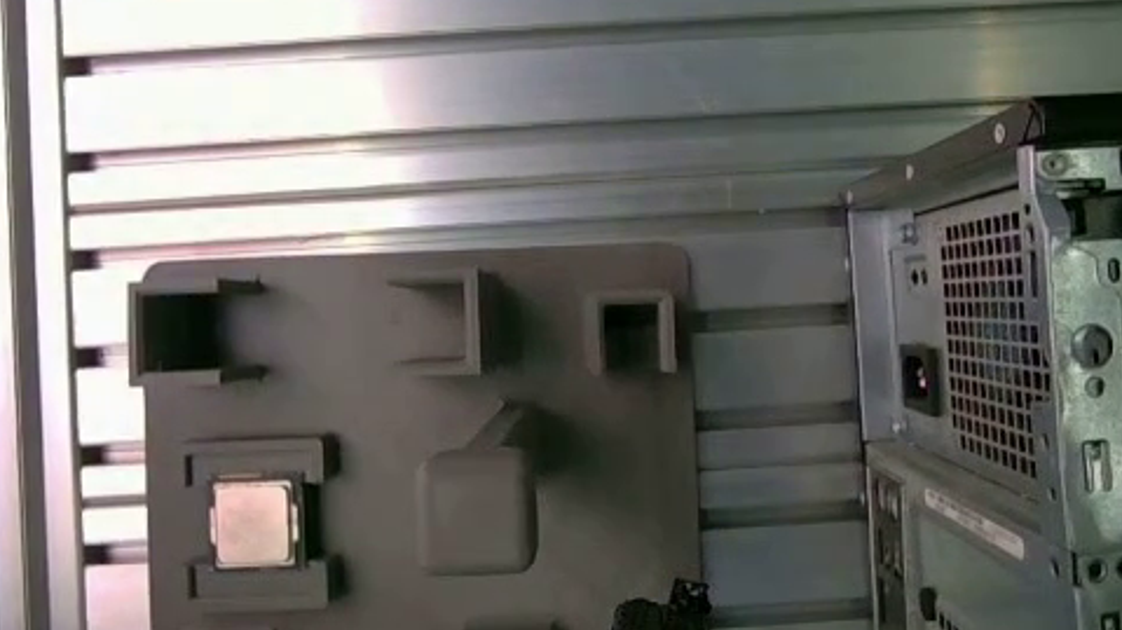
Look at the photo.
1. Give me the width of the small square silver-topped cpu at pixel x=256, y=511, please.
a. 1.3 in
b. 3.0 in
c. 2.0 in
a
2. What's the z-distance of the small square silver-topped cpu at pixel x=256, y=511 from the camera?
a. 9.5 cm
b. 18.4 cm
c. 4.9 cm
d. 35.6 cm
d
